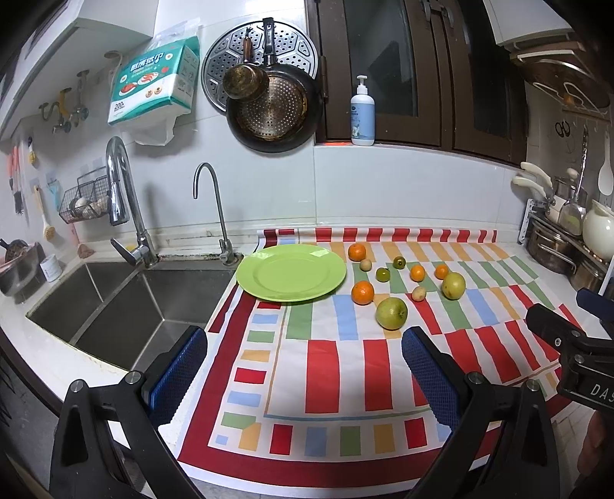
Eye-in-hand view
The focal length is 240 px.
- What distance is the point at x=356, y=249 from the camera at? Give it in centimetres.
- The depth is 51.1 cm.
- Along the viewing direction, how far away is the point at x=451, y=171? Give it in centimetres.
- It's 51.2 cm away.
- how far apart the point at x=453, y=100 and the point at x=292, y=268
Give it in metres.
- Estimated: 0.670 m.
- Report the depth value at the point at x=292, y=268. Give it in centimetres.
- The depth is 49.9 cm.
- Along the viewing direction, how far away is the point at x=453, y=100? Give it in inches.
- That's 18.3 in.
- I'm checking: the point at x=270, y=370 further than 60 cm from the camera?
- no
